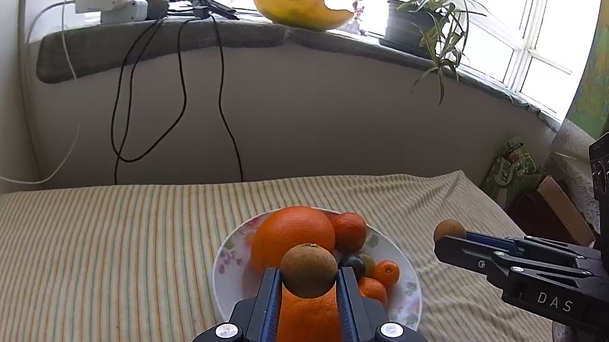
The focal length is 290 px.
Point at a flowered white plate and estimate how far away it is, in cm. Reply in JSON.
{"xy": [234, 278], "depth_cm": 22.6}
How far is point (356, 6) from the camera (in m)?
0.984
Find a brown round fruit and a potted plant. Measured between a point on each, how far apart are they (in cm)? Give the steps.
Brown round fruit: pixel (308, 267), depth ≈ 11.3 cm
Potted plant: pixel (428, 26), depth ≈ 44.3 cm
Offset across the image ≈ 42.8 cm
Depth offset = 44.3 − 11.3 = 33.0 cm
Total distance = √(offset across the image² + depth offset²) = √(42.8² + 33.0²) = 54.0 cm
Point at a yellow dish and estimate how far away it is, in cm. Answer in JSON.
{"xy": [310, 13], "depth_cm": 39.3}
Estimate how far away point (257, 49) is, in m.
0.402
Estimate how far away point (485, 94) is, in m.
0.603
